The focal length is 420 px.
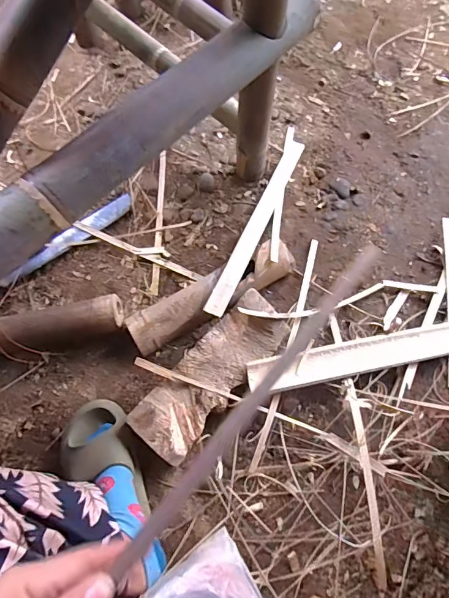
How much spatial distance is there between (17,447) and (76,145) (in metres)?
0.499

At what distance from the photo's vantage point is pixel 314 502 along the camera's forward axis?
26.18 inches

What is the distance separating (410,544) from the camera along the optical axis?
653mm

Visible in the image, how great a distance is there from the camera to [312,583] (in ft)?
2.098

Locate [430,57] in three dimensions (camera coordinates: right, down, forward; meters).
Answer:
(0.500, -0.587, 0.961)

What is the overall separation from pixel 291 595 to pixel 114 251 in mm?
631

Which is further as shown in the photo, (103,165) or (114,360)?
(114,360)

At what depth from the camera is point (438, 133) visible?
2.946 feet

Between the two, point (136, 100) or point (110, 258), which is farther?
point (110, 258)

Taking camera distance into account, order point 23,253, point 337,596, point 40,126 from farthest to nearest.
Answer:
point 40,126 > point 337,596 > point 23,253

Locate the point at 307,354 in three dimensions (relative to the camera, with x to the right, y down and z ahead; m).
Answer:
(0.138, 0.091, 0.695)

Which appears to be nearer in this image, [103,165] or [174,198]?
[103,165]

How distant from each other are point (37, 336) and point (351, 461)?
0.552 m

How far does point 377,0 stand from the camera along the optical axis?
1.017 meters

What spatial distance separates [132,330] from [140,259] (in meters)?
0.159

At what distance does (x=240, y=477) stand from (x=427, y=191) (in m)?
0.679

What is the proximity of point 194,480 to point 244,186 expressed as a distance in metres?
0.650

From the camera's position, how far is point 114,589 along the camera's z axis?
288 mm

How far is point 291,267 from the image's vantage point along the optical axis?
758mm

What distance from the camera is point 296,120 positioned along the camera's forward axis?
89.3cm

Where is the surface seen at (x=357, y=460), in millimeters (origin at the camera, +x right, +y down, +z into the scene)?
(209, 251, 661)

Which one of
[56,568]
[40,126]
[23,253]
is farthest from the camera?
[40,126]

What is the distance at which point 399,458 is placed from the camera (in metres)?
0.687
